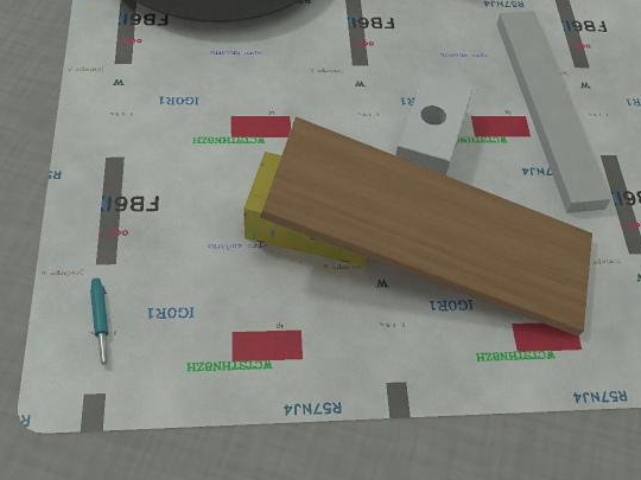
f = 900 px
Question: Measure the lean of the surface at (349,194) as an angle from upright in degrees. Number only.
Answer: 77

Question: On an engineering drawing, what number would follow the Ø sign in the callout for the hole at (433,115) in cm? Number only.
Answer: 1.6

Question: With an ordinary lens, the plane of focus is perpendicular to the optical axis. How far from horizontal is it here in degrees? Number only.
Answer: 34

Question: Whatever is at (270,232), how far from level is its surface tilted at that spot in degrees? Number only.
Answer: 90

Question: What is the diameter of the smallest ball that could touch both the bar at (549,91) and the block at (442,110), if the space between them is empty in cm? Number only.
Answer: 4.3

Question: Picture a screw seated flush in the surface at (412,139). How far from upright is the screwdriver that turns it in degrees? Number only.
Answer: 0

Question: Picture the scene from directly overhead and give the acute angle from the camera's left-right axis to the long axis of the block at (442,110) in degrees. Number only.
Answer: 72

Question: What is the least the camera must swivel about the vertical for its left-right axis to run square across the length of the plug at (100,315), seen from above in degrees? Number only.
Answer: 17

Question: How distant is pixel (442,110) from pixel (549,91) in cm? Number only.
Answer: 8.4

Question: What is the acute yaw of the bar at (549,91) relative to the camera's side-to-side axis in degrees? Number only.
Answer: 81

